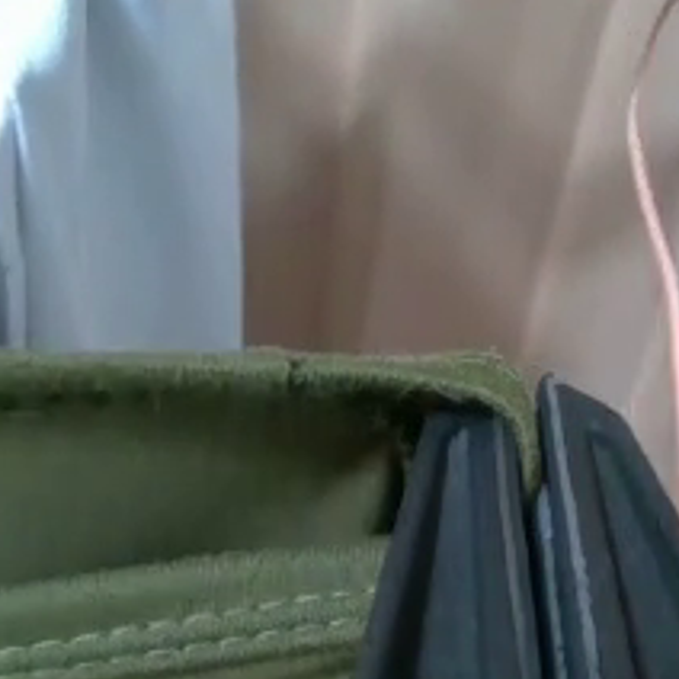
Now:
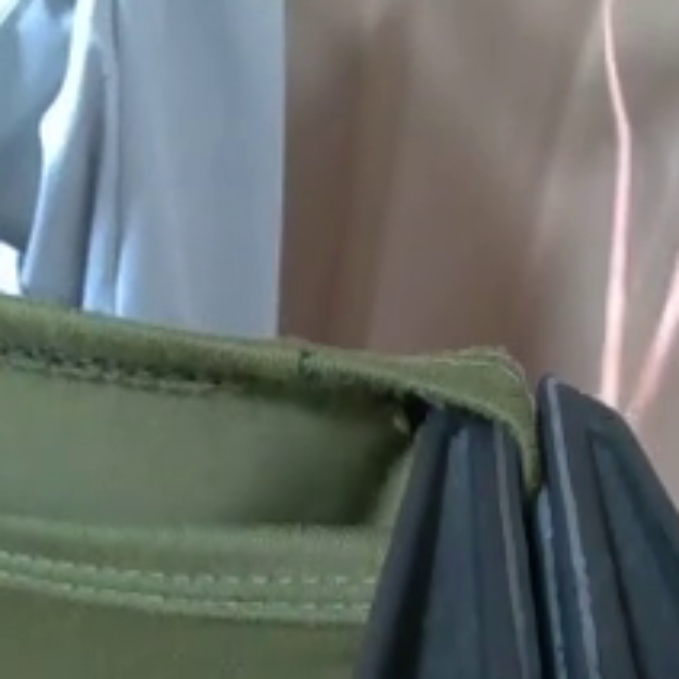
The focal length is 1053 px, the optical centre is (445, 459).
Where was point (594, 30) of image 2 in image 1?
[590, 127]
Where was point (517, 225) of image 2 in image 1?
[507, 336]
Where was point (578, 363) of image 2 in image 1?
hidden
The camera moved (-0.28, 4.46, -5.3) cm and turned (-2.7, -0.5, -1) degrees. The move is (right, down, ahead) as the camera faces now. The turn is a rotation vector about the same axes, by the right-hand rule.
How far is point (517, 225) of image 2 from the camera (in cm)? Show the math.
Same point in image 1: (507, 336)
Lens distortion: small
With the camera's turn undone = (507, 336) rotated by (2.7, 0.5, 1) degrees = (519, 286)
Parallax in y = 286 - 225 = 61 px
Pixels from centre = 286 - 459 = -173 px
Depth = (focal length × move down - pixels from centre × move ahead) / parallax = (1053 × 4.46 - (-173) × (-5.3)) / 61 = (4696.38 - 916.9) / 61 = 3779.48 / 61 = 62.0 cm
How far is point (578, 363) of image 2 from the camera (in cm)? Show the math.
Same point in image 1: hidden, so can't triangulate
Estimated depth ≈ 65.7 cm
